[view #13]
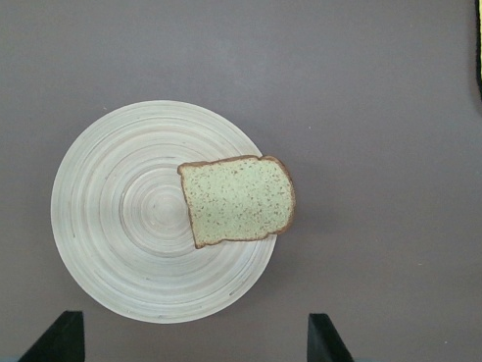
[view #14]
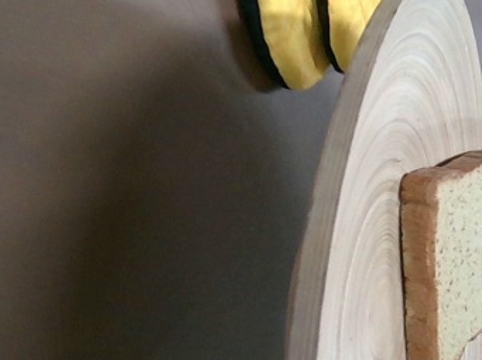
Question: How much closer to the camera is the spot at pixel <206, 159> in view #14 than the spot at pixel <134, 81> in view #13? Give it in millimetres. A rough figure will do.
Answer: 263 millimetres.

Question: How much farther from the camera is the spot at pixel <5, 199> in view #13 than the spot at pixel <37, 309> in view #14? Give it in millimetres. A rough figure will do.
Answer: 337 millimetres.

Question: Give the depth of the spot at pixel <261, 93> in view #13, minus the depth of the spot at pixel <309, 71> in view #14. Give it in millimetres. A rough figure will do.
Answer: 242 millimetres.

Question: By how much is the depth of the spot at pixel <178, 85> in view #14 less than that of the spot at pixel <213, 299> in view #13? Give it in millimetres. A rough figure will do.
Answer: 294 millimetres.

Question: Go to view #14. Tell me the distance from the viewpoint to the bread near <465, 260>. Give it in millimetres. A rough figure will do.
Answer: 225 millimetres.

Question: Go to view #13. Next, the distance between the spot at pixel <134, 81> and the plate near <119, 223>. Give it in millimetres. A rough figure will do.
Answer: 193 millimetres.

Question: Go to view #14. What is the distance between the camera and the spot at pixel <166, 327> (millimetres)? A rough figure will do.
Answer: 225 millimetres.

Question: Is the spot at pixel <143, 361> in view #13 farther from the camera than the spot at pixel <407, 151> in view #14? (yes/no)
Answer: Yes.

